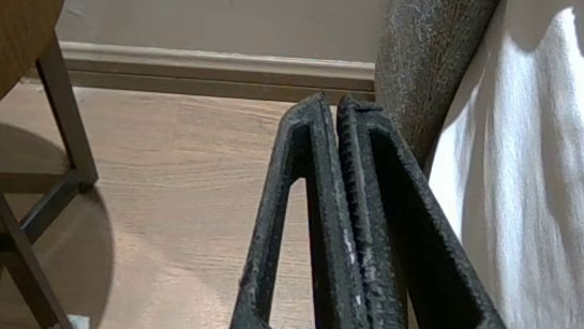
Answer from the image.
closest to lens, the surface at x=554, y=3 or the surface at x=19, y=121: surface at x=554, y=3
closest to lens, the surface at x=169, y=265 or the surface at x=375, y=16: surface at x=169, y=265
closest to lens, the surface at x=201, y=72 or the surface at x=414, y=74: surface at x=414, y=74
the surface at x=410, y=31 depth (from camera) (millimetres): 875
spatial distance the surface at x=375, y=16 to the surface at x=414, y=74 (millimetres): 415
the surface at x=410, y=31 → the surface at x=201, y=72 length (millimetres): 535
